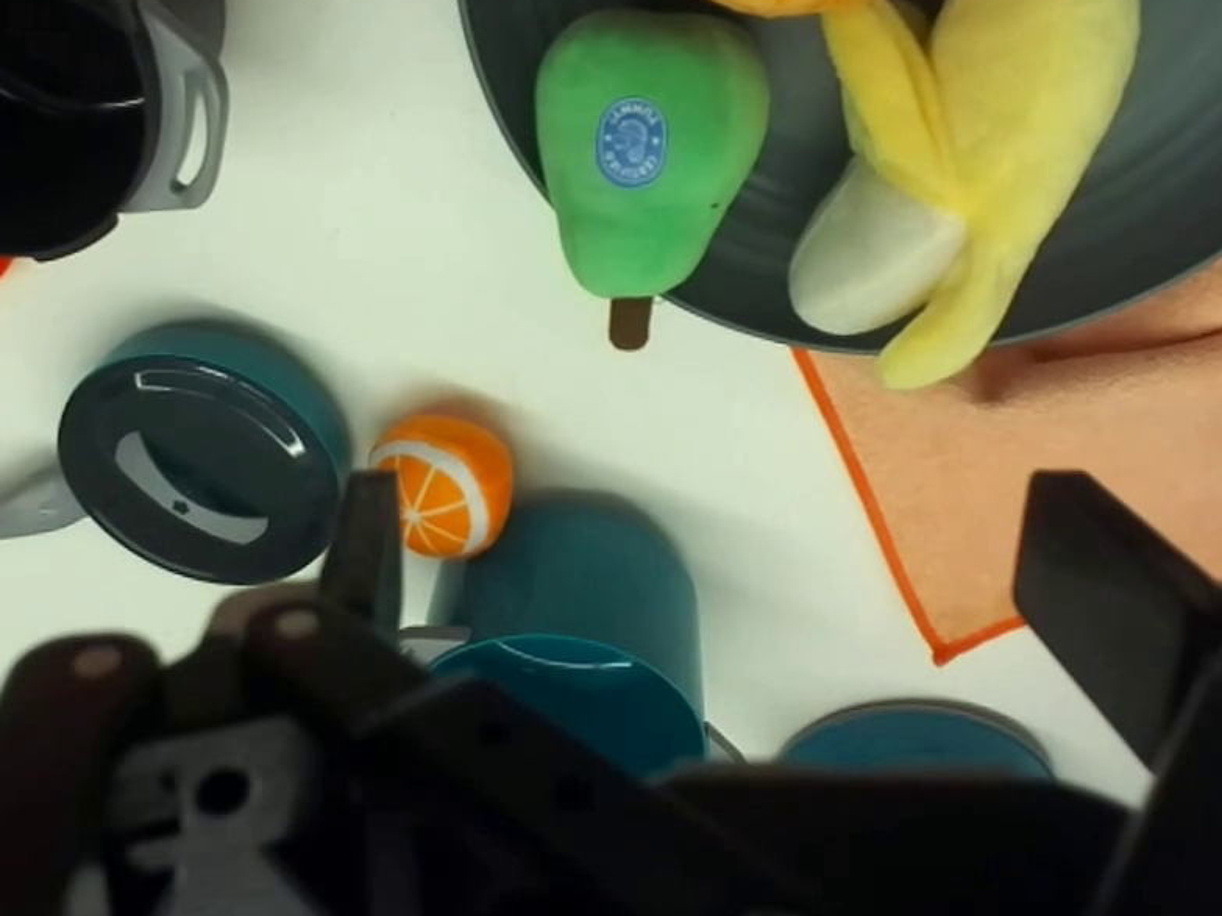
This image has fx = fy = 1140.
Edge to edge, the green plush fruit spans 2.3 inches.
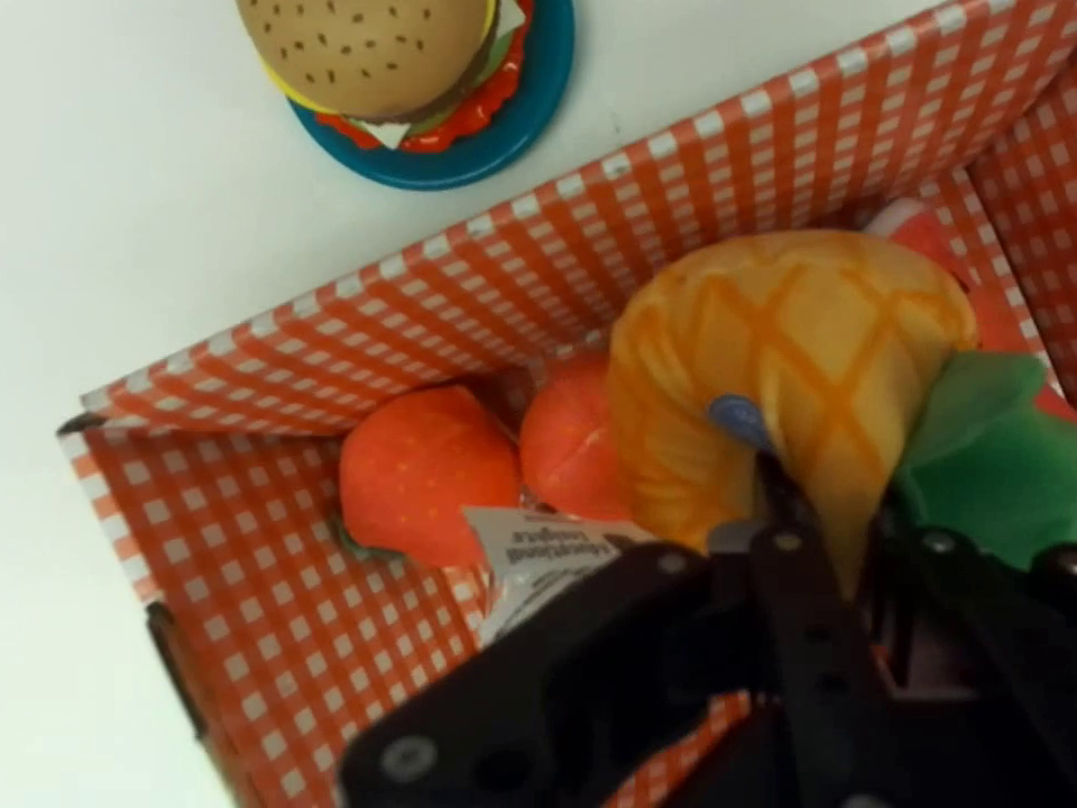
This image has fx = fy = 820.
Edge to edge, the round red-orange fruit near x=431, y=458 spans 2.1 inches.
